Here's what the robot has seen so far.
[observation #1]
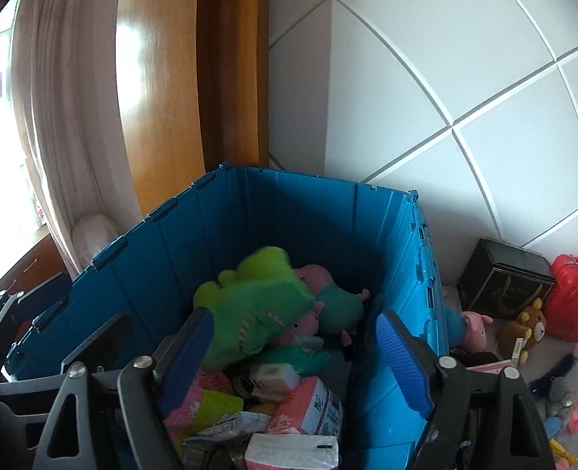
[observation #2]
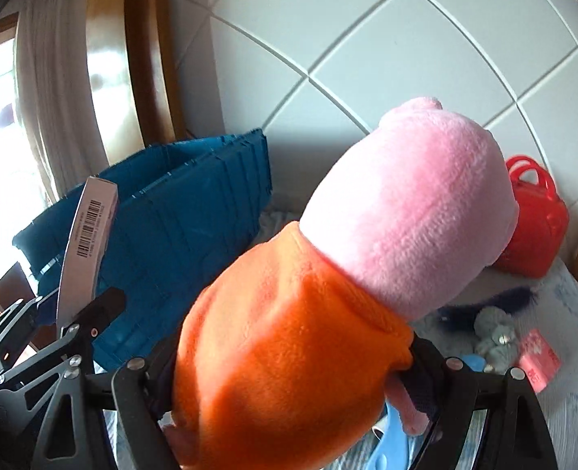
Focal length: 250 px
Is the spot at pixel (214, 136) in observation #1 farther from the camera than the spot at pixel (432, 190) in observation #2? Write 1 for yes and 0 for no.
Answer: 1
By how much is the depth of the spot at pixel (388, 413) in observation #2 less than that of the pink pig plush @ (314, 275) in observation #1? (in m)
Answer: 0.28 meters
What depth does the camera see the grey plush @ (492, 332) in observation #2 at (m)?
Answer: roughly 0.30 meters
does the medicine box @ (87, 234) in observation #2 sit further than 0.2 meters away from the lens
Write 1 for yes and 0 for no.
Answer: 0
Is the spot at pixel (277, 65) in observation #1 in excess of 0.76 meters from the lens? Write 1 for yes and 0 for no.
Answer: 0
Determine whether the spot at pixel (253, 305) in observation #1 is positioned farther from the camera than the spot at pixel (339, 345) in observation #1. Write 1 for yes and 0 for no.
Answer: 0
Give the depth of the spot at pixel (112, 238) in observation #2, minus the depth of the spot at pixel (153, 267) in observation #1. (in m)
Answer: -0.10 meters
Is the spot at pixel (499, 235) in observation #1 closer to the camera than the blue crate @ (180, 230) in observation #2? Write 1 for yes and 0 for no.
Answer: 0
